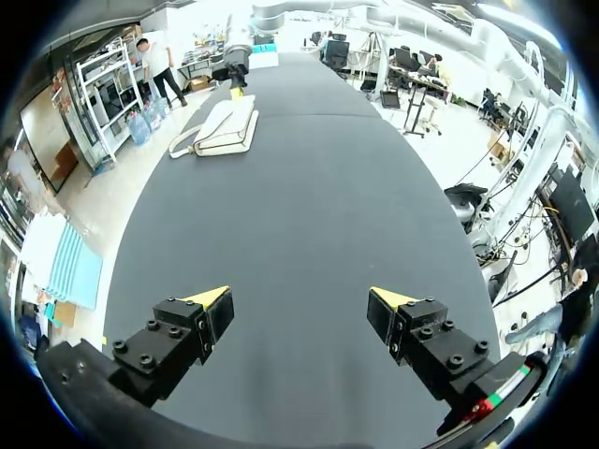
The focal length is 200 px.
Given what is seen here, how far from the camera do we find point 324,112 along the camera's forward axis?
0.559 metres

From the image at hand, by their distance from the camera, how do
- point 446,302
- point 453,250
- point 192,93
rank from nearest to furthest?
point 446,302 < point 453,250 < point 192,93

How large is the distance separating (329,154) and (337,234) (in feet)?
0.677

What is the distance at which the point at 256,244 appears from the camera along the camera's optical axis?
11.41 inches

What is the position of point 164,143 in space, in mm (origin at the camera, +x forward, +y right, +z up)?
(2172, -1919, 1120)

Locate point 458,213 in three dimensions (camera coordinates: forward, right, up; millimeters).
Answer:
(887, 929, 51)

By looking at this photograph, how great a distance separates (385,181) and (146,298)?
19.14 inches

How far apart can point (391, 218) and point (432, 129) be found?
113.72 inches

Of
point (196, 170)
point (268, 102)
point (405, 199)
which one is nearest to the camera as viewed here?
point (405, 199)

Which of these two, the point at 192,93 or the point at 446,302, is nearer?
the point at 446,302

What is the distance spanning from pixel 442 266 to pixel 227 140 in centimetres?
49.3

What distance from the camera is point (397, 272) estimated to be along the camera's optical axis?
258 mm

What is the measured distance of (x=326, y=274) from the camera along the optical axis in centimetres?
26.2

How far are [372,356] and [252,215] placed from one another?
27.7cm

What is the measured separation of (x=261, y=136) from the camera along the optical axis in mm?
474

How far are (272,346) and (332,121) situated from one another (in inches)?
22.17

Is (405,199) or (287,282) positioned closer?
(287,282)

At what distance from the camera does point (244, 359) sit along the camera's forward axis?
19.4 cm

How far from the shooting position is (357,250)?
0.282 m

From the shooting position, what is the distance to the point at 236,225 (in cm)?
30.9

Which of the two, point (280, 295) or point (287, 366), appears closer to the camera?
point (287, 366)

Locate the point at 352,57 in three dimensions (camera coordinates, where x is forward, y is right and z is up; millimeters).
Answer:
(3698, 1382, 4308)

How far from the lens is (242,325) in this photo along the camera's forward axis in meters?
0.220
